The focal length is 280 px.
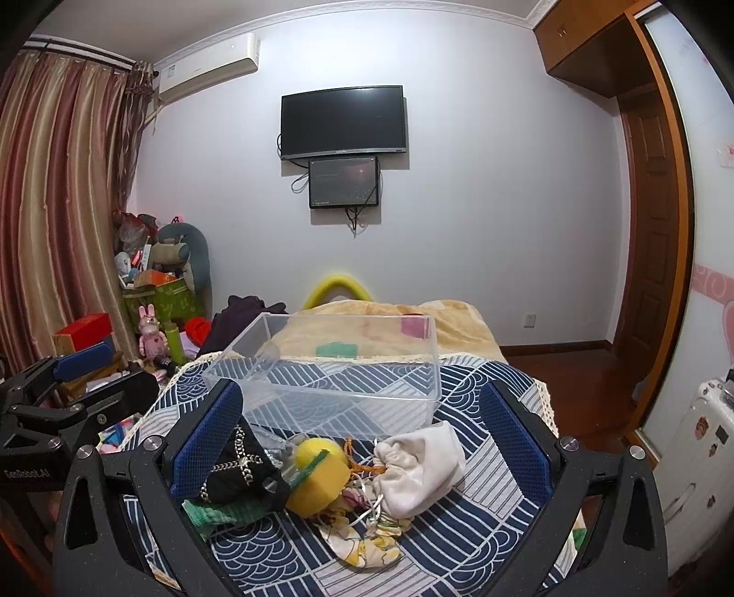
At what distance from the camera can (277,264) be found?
173.4 cm

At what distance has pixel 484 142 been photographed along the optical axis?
138.9 centimetres

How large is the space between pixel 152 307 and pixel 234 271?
0.82 metres

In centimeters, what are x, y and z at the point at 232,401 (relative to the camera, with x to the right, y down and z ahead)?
(-5.0, 3.8, 9.9)

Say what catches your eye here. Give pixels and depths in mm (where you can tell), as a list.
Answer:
- white drawstring pouch (422, 468): 202 mm
- floral pouch (362, 546): 160 mm
- yellow-and-green felt toy (316, 478): 177 mm
- blue patterned bedspread (459, 551)
- clear plastic box (330, 367)

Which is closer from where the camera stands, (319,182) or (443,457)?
(443,457)

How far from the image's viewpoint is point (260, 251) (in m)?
1.72

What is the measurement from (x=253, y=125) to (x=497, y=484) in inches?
78.67

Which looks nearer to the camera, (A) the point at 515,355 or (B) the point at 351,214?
(B) the point at 351,214

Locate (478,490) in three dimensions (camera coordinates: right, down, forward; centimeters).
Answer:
(11.0, 17.2, 20.5)

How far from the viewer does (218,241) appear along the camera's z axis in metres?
1.71

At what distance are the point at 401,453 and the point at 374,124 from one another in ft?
5.33

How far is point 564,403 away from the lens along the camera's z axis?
126.9 centimetres

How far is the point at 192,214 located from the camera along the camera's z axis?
1666mm

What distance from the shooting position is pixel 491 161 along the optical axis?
1421 mm

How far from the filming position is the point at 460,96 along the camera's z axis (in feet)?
4.31

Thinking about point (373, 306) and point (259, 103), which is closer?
point (373, 306)

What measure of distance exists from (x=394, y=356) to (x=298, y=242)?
1418 mm
